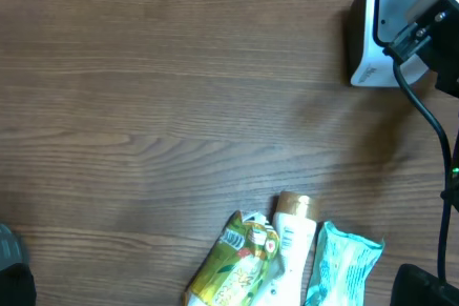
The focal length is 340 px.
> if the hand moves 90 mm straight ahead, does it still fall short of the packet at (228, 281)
Yes.
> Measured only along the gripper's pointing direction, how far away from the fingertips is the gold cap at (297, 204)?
Approx. 246 mm.
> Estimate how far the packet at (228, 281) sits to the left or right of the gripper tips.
It's 23 mm right.
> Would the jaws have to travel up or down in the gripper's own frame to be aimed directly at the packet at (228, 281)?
Move the gripper down.
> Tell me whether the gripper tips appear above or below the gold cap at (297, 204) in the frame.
The gripper tips appear below the gold cap at (297, 204) in the frame.
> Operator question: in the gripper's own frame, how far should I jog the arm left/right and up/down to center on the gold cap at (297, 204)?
Go 99 mm right and 134 mm down.
